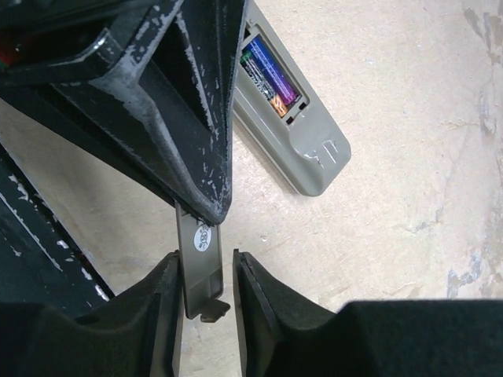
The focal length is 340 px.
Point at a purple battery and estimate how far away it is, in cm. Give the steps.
Position in the image: (265, 60)
Edge pixels: (251, 41), (292, 102)
Size in the image = √((292 - 251)² + (102 - 41)²) = 73 px
Real size ≈ 4.3 cm
Depth = focal length × real size / size in the image = 340 × 4.3 / 73 = 20.0 cm
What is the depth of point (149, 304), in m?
0.08
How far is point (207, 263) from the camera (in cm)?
13.8
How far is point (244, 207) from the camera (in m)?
0.22
